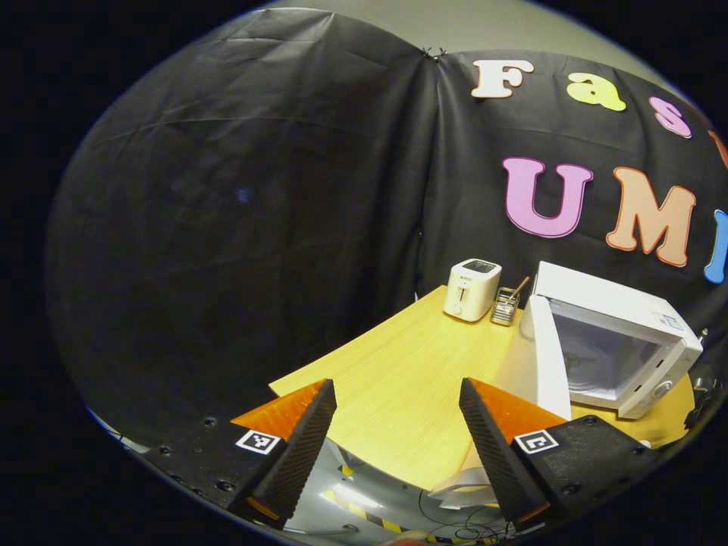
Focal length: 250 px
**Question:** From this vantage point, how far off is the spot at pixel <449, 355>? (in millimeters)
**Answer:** 496 millimeters

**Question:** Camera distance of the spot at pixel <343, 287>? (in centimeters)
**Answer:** 72.2 centimeters

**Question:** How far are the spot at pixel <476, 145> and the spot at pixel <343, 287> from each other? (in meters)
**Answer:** 0.766 meters

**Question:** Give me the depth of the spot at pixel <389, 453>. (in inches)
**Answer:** 10.4 inches

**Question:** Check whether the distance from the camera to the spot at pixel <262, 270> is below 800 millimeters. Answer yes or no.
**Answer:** Yes

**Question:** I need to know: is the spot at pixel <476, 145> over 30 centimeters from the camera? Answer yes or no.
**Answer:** Yes

